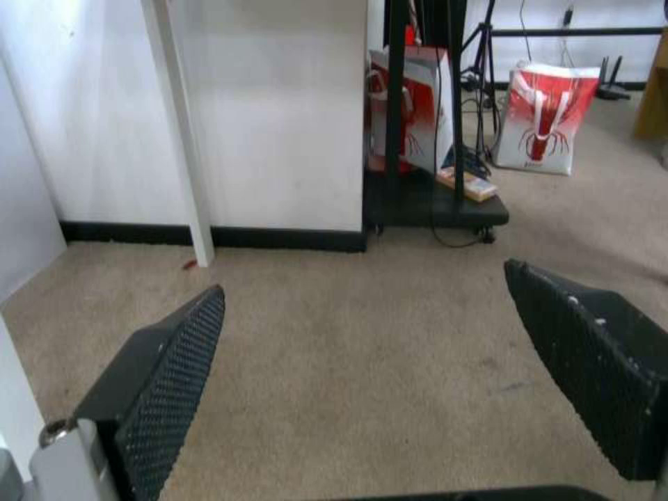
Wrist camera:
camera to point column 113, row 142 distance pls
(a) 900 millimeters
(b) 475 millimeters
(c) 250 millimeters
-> a
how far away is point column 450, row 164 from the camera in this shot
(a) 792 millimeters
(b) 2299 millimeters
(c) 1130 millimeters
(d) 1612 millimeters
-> c
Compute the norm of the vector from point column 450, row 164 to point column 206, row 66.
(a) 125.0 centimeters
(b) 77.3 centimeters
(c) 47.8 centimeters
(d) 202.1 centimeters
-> b
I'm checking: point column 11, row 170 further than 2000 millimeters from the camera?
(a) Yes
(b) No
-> b
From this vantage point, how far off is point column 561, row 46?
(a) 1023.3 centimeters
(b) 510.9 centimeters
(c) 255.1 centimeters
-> c
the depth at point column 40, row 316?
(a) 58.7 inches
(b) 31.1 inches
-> b
